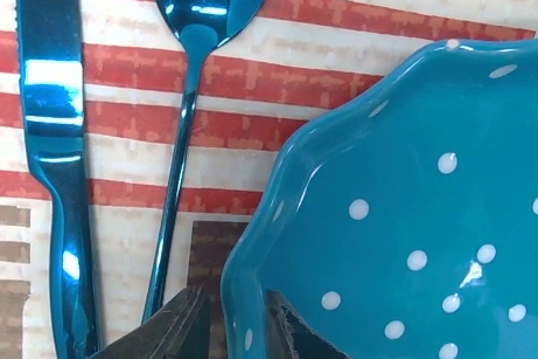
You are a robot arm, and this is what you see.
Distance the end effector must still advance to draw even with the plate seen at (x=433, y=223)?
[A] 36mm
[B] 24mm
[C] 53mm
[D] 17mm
[A]
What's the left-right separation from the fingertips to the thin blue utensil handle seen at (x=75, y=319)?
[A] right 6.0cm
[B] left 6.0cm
[B]
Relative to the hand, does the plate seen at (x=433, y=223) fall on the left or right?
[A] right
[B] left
[A]
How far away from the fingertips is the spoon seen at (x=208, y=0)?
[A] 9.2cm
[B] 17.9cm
[A]
